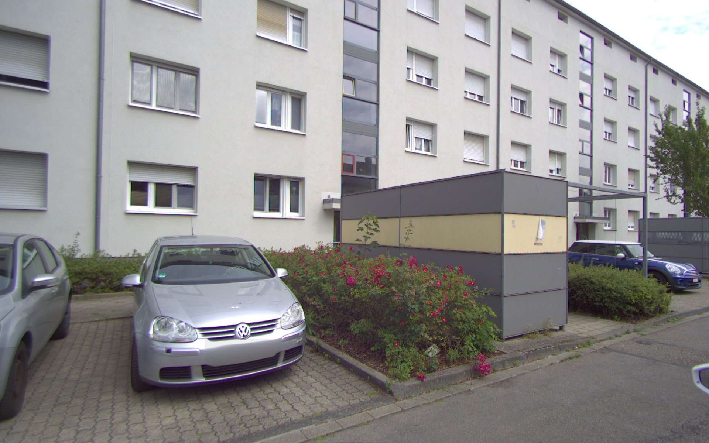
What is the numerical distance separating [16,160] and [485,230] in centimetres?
1075

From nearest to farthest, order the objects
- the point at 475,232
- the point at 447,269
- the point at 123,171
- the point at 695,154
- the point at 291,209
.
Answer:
the point at 447,269, the point at 475,232, the point at 123,171, the point at 291,209, the point at 695,154

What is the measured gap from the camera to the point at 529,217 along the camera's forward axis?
17.5 ft

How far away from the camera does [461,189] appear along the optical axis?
5485 mm

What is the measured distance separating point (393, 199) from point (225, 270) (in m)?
3.33

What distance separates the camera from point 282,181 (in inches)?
484

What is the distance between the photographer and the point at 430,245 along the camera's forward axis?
6072 millimetres

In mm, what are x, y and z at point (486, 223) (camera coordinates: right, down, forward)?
(1815, -3, 5106)

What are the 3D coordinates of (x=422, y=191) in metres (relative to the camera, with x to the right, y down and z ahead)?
(1.12, -0.54, 6.22)

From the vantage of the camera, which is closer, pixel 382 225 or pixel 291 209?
pixel 382 225

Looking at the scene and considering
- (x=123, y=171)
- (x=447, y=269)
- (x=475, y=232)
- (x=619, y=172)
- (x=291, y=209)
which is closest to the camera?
(x=447, y=269)

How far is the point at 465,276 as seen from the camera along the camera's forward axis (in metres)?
4.82

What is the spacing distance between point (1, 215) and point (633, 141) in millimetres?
33728

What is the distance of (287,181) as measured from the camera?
1252 cm

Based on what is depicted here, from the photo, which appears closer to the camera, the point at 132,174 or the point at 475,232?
the point at 475,232

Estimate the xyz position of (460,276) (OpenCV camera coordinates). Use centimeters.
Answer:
(137, 66, 481)

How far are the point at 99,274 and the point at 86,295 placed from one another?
50 centimetres

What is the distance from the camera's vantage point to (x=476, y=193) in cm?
527

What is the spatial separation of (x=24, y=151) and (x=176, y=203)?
3510mm

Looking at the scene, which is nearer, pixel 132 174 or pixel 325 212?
pixel 132 174

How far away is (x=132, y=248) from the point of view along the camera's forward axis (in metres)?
8.97

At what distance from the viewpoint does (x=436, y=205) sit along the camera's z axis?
5966 millimetres

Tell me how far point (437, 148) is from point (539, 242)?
10874mm
